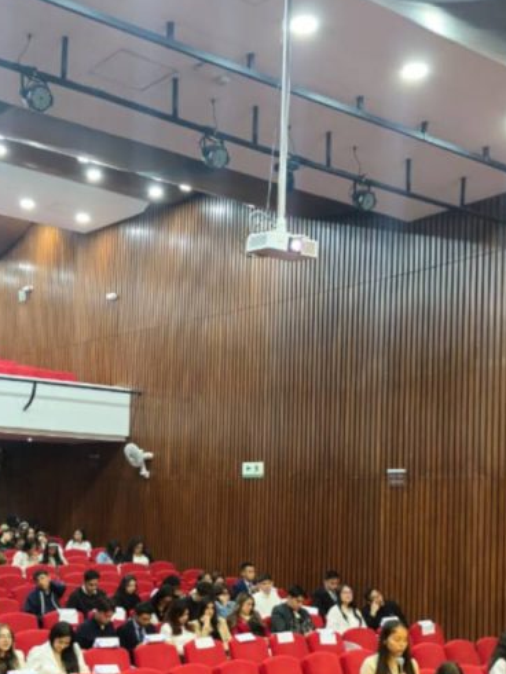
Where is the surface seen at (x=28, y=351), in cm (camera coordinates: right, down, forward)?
(-431, 28, 1774)

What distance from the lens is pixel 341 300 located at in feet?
39.3

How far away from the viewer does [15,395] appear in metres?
13.7

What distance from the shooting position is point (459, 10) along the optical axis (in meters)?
5.59

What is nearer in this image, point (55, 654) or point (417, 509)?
point (55, 654)

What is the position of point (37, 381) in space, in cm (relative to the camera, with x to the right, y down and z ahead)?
(-327, 68, 1399)

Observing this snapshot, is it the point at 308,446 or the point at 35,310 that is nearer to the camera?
the point at 308,446

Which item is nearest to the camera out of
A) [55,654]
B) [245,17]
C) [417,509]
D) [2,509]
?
[55,654]

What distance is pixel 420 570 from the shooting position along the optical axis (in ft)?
33.9

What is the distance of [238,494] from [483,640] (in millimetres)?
4816

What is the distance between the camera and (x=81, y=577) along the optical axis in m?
11.0

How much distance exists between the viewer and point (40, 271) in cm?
1788

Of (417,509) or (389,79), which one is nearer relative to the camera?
(389,79)

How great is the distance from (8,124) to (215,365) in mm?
5277

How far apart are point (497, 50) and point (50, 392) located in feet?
31.2

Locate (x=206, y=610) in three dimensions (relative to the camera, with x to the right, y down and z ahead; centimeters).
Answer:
(-40, 239, 792)

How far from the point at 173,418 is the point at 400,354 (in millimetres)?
4205

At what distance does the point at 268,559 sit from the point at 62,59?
6.83 m

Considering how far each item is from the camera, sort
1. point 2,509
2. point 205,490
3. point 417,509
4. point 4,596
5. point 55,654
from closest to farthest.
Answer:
1. point 55,654
2. point 4,596
3. point 417,509
4. point 205,490
5. point 2,509

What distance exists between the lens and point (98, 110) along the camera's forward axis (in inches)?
360

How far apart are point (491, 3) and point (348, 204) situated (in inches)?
228

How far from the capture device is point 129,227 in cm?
1572

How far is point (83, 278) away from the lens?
16.6 m
